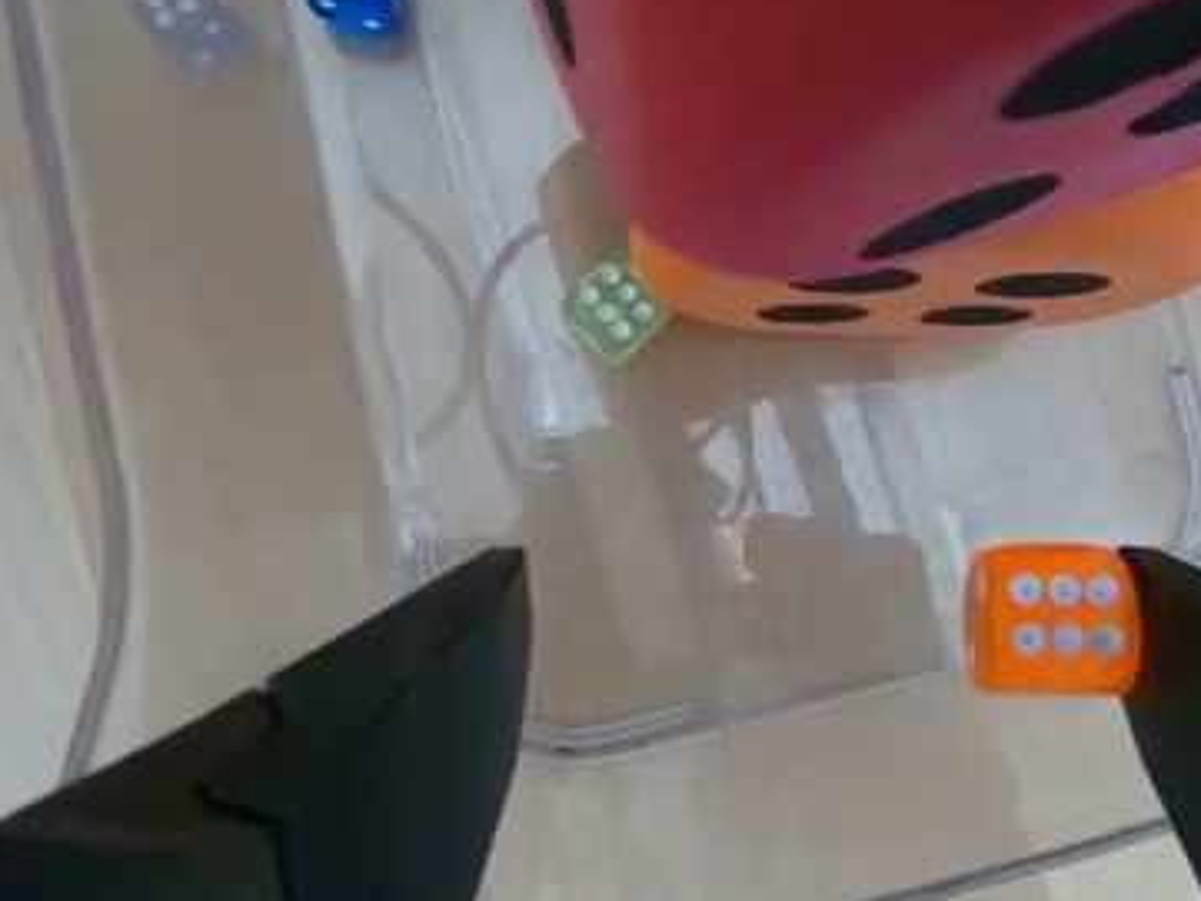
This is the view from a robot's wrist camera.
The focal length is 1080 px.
Edge to edge, the tiny orange die at (1049, 590) spans 16 mm.
